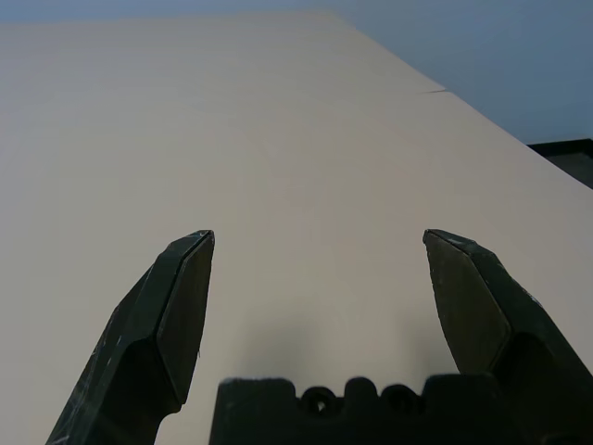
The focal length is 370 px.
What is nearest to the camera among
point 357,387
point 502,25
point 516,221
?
point 357,387

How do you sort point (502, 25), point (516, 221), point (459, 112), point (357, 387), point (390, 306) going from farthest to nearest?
1. point (502, 25)
2. point (459, 112)
3. point (516, 221)
4. point (390, 306)
5. point (357, 387)

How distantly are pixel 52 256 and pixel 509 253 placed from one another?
28.3 centimetres

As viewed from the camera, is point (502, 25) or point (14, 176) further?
point (502, 25)

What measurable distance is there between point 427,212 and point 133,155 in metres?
0.257

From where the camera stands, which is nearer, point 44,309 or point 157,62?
point 44,309

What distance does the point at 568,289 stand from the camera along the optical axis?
0.197 metres

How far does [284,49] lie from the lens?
0.565m

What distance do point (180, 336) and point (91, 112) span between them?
417mm

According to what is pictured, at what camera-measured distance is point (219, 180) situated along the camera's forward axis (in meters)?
0.295

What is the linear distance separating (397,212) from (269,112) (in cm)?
20.9

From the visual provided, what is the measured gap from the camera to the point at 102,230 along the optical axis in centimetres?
24.9

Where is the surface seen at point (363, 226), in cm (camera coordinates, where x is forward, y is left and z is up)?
(24.4, -4.8, -0.3)

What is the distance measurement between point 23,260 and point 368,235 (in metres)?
0.218

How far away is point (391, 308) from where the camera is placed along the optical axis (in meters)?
0.191

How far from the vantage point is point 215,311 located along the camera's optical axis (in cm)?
19.3

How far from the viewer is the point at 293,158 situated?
0.318 meters

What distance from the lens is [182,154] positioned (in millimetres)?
332

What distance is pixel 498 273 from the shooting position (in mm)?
89

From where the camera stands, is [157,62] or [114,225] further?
[157,62]

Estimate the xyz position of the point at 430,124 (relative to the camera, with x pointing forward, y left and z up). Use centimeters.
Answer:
(36.5, -13.9, 9.8)

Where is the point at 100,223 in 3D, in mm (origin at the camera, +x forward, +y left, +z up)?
(255, 133, -1)

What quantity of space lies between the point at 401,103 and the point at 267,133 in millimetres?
164
